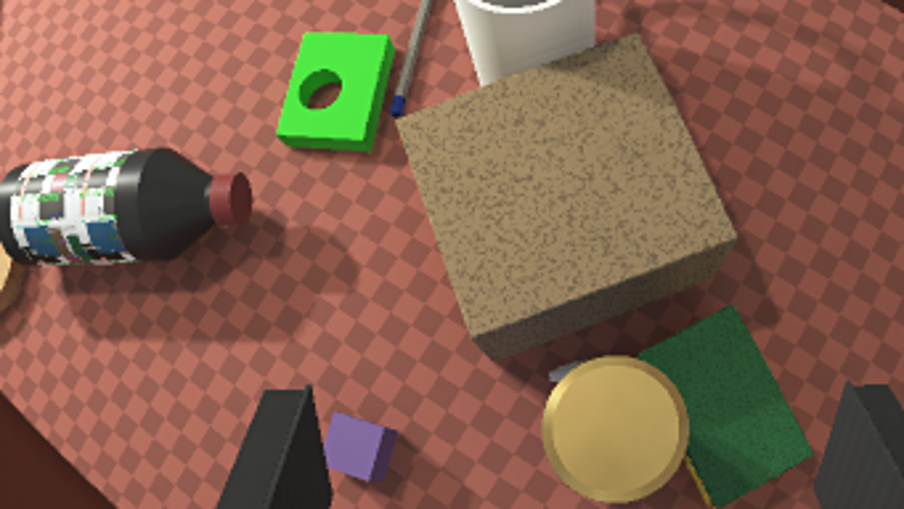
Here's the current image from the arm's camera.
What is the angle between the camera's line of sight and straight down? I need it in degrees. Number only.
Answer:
19
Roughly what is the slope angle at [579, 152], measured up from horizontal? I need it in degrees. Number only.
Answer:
0
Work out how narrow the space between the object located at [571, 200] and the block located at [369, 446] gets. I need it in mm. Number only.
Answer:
63
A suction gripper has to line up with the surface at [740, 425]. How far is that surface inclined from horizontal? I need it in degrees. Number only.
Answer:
0
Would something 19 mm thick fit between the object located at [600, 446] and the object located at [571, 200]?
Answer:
Yes.
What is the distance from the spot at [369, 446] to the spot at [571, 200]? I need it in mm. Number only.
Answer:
159
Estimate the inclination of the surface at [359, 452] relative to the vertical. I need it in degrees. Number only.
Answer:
89
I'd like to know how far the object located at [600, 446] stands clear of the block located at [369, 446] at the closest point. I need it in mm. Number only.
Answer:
87
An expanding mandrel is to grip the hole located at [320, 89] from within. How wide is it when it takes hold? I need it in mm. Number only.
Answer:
28
